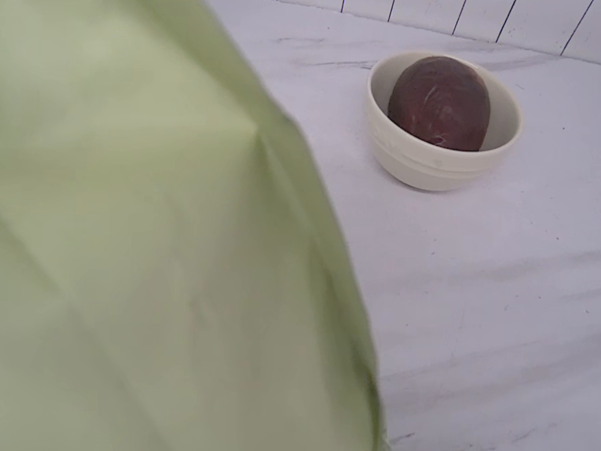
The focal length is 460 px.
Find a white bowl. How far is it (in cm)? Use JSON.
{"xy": [432, 167], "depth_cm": 31.8}
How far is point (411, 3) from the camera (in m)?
0.521
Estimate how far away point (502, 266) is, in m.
0.335
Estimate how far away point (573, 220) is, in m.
0.371
